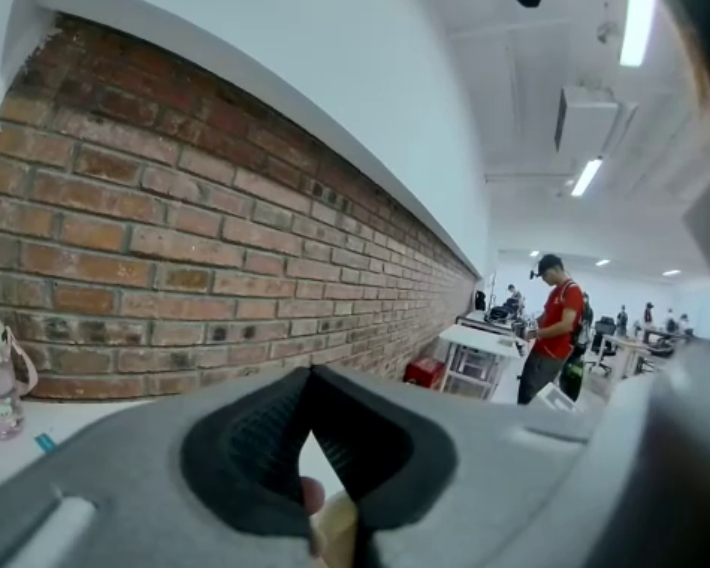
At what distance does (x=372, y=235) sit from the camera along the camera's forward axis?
896 millimetres

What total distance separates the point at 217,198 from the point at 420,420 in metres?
0.482

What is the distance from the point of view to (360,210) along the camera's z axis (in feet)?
2.613

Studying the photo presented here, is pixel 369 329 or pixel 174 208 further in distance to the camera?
pixel 369 329

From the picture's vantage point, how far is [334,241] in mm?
708

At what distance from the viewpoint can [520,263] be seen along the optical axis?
437.2cm

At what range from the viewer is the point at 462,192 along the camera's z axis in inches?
61.65

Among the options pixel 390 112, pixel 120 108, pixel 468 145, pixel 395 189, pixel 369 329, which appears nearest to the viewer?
pixel 120 108

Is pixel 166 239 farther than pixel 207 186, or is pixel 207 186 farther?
pixel 207 186

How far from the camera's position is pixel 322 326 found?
2.433 feet

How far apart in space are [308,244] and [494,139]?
10.248 ft

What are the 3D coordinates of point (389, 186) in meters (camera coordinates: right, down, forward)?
(0.129, -0.341, 0.756)

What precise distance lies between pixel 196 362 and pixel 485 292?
16.193 ft

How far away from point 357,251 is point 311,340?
35.6 centimetres

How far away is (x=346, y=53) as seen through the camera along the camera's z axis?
375 mm

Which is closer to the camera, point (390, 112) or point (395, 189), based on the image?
point (390, 112)

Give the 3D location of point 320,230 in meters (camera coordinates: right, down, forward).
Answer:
(-0.100, -0.158, 0.649)

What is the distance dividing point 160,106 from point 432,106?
3.569ft

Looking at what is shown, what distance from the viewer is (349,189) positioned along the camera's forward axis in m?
0.720

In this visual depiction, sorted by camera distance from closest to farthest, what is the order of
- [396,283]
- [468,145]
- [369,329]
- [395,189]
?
[395,189] → [369,329] → [396,283] → [468,145]

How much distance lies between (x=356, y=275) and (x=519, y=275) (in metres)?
4.930

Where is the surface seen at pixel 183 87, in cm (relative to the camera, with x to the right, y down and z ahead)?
(-31.2, -37.4, 25.2)

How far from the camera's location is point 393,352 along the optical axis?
1.334m
